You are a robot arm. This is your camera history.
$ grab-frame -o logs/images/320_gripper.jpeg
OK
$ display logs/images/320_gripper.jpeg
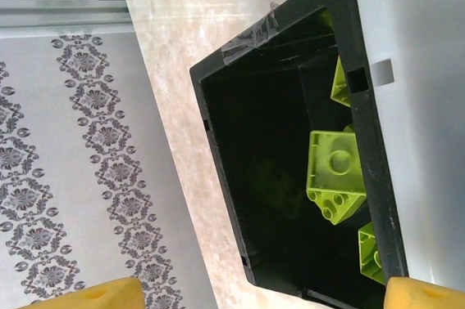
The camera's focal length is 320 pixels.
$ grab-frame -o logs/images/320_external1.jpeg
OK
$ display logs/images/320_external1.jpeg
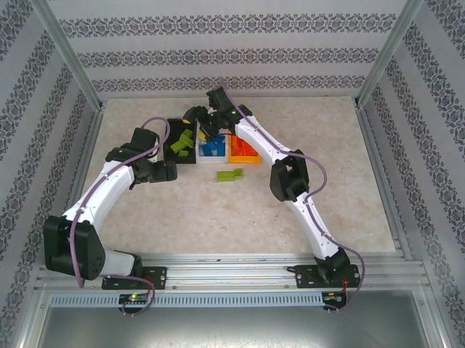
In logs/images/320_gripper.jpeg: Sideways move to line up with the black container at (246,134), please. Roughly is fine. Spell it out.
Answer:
one centimetre to the left
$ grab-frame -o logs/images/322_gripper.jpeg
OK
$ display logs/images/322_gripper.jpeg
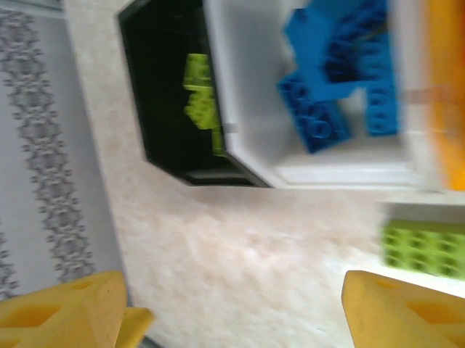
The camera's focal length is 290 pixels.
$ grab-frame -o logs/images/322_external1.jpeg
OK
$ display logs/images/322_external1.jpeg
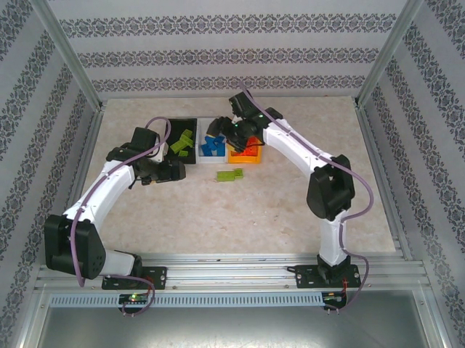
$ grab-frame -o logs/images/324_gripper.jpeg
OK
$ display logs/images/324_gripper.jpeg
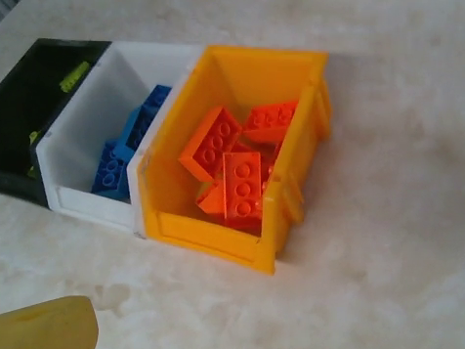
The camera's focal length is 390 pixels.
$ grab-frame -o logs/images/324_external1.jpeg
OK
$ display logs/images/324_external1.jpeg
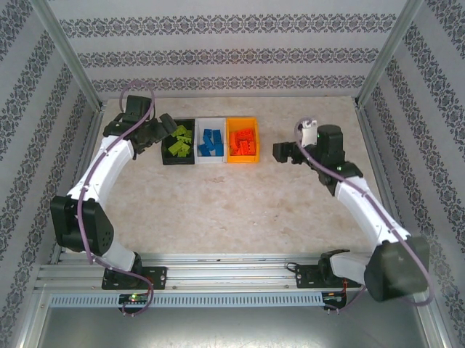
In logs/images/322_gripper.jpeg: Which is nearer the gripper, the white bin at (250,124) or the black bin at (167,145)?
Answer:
the white bin
